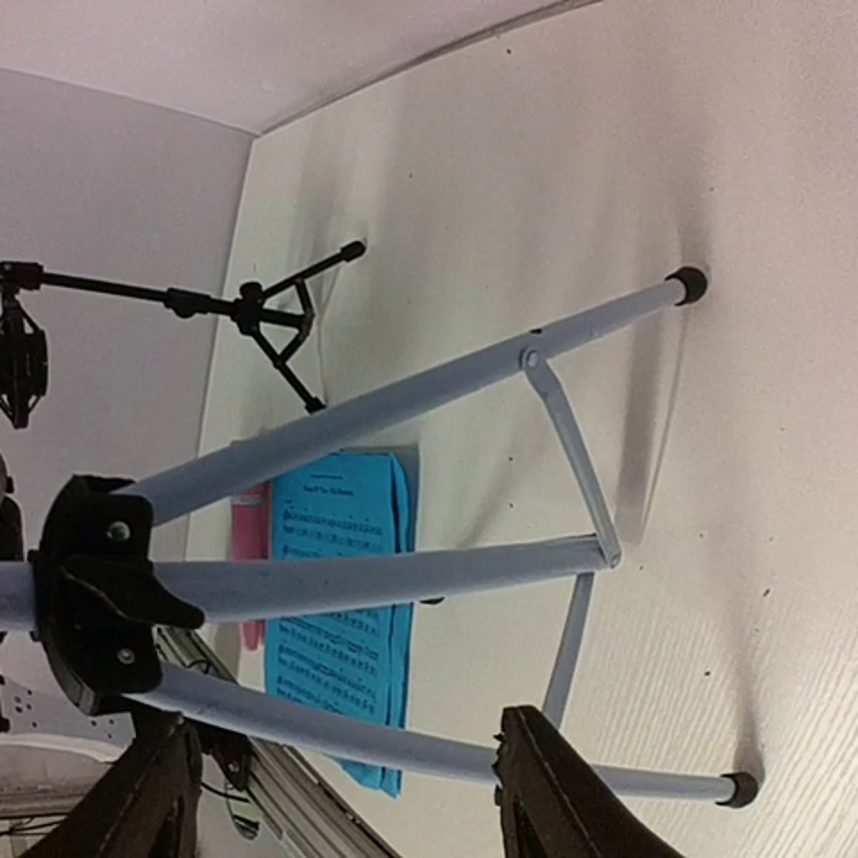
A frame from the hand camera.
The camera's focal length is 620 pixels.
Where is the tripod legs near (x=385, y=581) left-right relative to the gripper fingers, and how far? right 13 mm
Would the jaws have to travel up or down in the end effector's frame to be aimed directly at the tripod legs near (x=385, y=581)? down
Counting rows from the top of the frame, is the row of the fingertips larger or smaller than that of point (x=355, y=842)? smaller
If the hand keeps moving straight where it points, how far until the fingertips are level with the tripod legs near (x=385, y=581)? 103 mm
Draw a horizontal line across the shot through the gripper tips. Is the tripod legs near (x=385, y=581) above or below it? above
